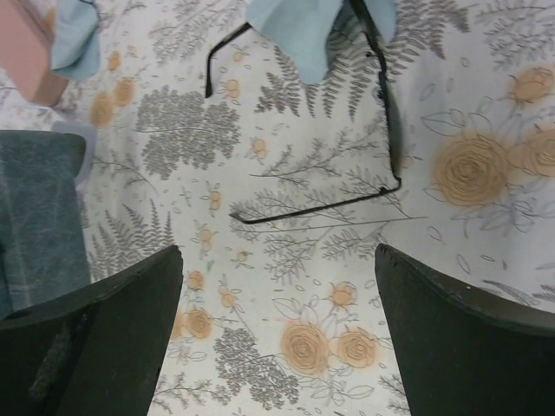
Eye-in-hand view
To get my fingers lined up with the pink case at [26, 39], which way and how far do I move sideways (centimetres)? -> 29.0 centimetres left, roughly.
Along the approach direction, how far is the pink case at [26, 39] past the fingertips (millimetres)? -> Around 321 millimetres forward.
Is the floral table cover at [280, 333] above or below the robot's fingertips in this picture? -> In the picture, the floral table cover at [280, 333] is below the robot's fingertips.
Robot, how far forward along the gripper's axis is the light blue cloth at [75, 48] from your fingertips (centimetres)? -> Approx. 29.9 centimetres.
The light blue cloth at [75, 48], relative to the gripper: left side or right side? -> Pretty sure it's left.
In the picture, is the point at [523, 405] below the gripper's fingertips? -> Yes.
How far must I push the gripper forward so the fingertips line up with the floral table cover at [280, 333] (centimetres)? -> About 1.9 centimetres, forward only.
